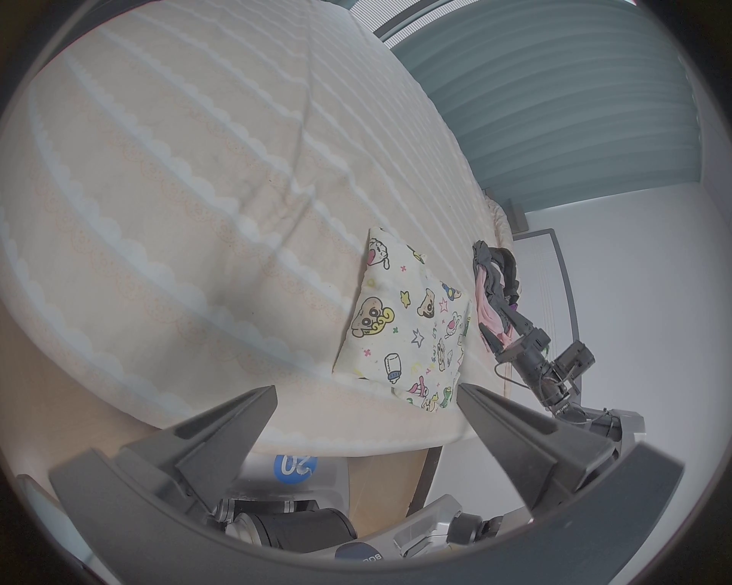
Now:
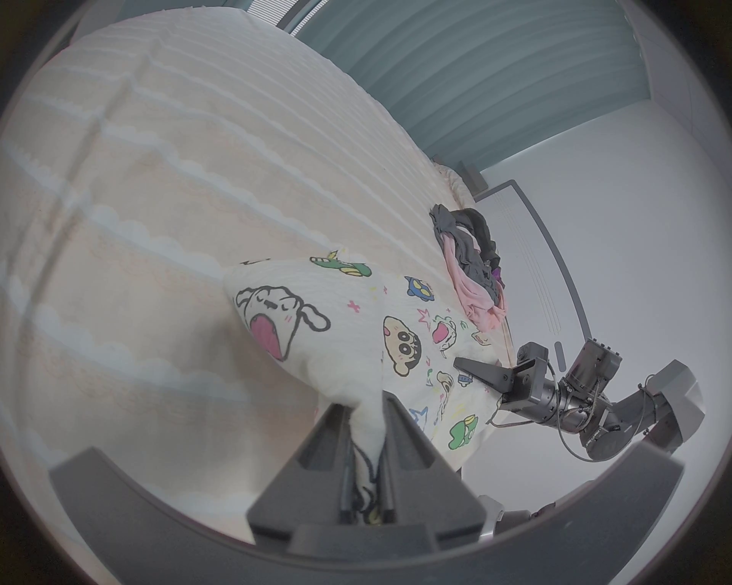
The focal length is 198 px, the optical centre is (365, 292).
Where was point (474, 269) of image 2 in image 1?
[496, 299]
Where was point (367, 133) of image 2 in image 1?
[442, 170]
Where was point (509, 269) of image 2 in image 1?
[526, 308]
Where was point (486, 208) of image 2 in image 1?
[521, 249]
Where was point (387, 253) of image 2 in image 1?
[442, 272]
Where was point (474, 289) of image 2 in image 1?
[491, 315]
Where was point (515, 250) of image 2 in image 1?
[536, 293]
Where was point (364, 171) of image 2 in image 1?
[438, 209]
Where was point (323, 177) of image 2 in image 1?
[418, 213]
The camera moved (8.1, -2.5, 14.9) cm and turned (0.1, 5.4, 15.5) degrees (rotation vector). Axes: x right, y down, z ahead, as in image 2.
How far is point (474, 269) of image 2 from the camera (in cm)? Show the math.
Match in image 1: (496, 299)
Lens distortion: too large to triangulate
Depth by eye ≈ 52.9 cm
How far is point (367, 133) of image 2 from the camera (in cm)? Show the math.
Match in image 1: (442, 170)
Lens distortion: too large to triangulate
Depth by eye ≈ 44.5 cm
